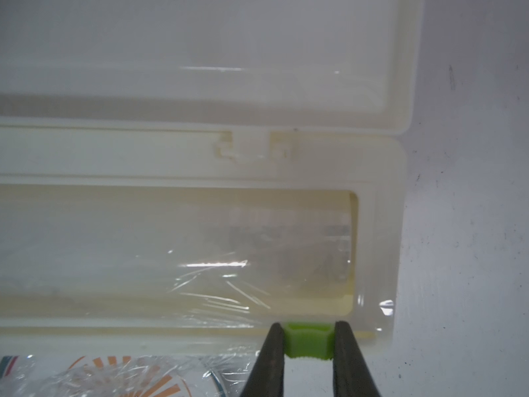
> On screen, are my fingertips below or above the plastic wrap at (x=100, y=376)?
Above.
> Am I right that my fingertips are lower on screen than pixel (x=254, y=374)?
No.
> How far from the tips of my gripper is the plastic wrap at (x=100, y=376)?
~0.195 m.
